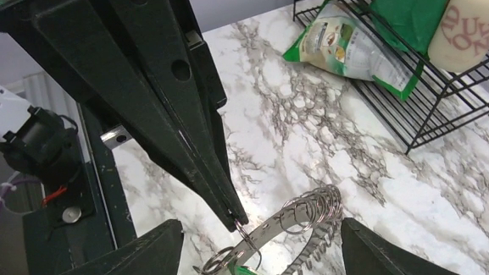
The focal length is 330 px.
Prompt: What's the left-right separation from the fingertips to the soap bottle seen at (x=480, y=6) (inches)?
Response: 10.3 inches right

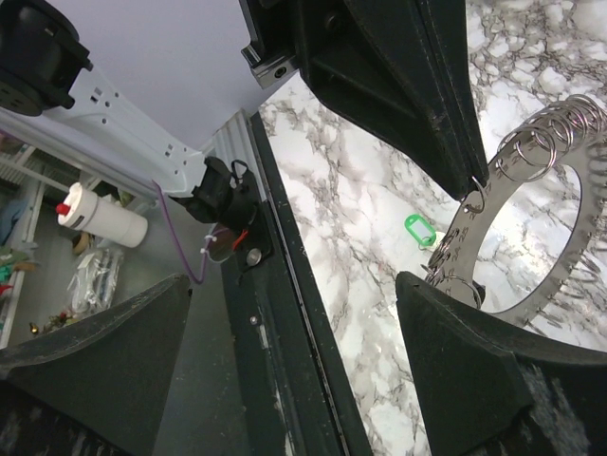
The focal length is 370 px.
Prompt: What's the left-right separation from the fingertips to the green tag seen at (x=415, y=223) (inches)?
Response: 5.6 inches right

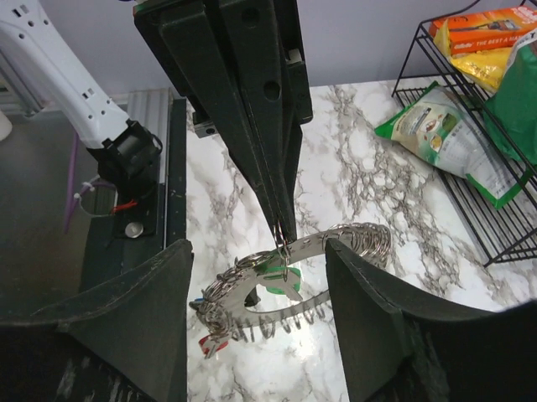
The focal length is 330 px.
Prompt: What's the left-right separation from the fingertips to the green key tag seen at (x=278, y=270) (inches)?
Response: 0.4 inches right

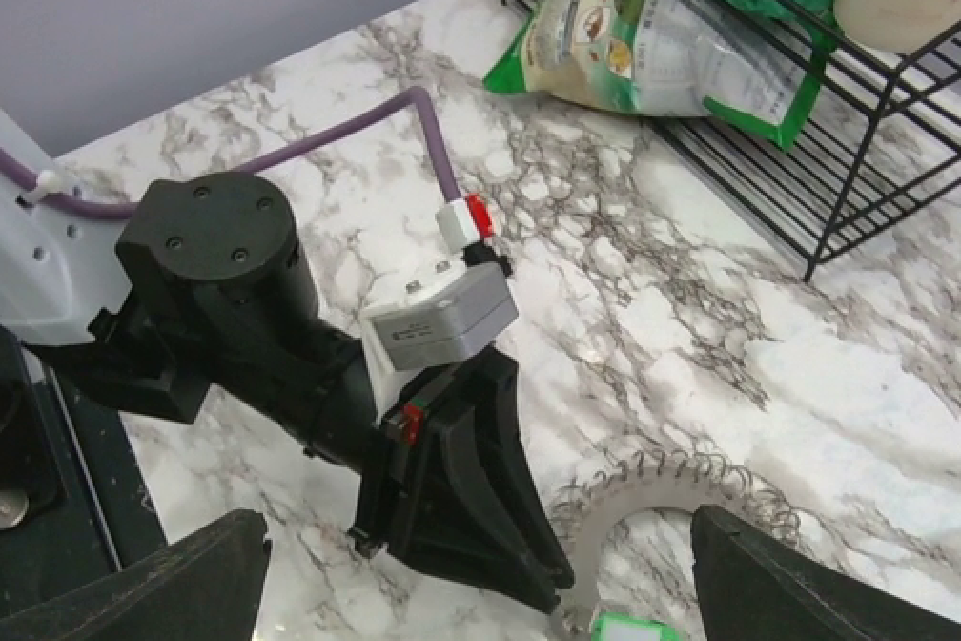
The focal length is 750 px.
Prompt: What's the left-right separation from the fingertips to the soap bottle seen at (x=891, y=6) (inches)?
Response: 9.0 inches right

